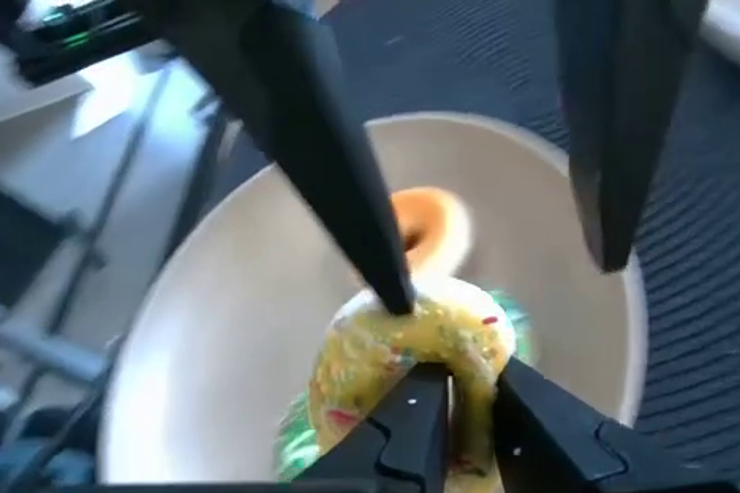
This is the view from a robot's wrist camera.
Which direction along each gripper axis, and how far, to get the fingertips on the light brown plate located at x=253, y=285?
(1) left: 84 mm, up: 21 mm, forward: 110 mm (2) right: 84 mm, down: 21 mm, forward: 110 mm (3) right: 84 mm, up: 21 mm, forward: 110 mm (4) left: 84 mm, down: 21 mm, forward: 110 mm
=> 4
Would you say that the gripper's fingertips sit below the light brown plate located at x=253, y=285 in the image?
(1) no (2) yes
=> 2
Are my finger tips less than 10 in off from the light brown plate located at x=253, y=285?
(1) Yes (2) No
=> 1
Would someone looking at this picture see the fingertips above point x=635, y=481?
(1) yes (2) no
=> 1
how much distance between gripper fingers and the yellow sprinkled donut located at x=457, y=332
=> 17 mm
